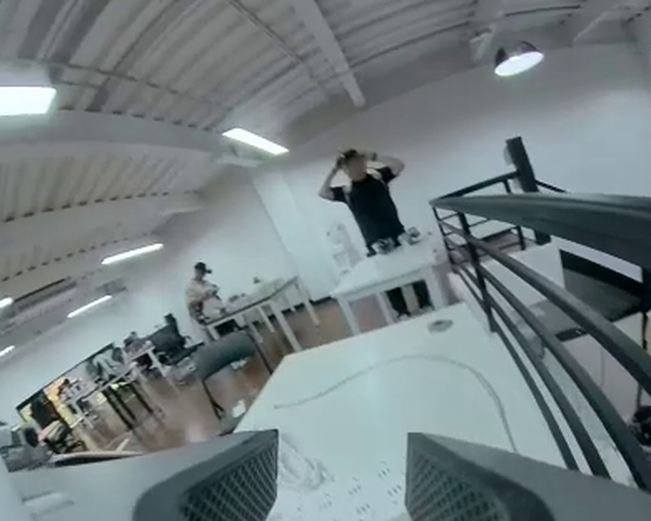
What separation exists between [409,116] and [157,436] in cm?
511.9

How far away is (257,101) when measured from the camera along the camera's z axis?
279.3 centimetres

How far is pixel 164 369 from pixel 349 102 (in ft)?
19.758

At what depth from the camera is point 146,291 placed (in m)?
5.310

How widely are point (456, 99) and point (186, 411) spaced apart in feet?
17.282

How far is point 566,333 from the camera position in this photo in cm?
202.5

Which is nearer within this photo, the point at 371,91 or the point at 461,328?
the point at 461,328

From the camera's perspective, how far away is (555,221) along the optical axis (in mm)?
347

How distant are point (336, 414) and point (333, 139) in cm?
373.0

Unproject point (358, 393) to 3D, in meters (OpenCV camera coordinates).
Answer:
(0.063, 0.263, 0.453)

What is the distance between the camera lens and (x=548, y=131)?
8.175 feet

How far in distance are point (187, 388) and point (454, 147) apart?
517.3 cm

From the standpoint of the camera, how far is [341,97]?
3.360 metres

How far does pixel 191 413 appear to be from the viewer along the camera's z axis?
8.381 ft

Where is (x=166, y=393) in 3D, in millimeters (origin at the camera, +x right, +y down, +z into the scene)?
(-2819, 2157, 3601)

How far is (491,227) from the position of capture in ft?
9.566

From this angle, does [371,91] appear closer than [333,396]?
No

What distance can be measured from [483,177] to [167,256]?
5733 millimetres

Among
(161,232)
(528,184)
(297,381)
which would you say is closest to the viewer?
(297,381)

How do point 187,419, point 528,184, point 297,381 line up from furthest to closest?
point 187,419, point 528,184, point 297,381

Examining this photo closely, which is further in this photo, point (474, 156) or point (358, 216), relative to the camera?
point (474, 156)

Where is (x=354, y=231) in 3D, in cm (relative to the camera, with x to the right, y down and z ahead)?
(42.8, -43.9, 376.8)

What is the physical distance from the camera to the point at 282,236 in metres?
4.111
